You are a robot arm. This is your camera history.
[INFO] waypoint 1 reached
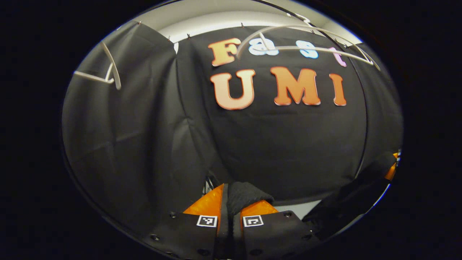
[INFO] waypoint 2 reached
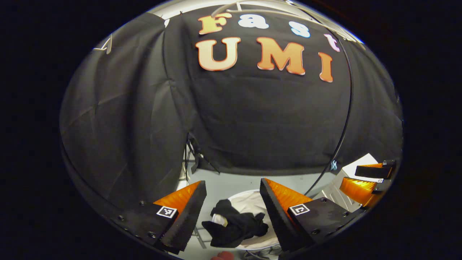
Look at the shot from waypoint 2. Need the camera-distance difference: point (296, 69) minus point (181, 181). around -256mm
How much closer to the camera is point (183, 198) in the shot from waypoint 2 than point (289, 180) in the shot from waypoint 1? 677mm
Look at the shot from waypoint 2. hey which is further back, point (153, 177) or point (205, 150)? point (205, 150)
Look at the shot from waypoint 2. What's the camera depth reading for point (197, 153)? around 892mm
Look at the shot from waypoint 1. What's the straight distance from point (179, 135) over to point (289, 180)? around 944mm
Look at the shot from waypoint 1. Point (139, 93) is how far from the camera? around 466mm
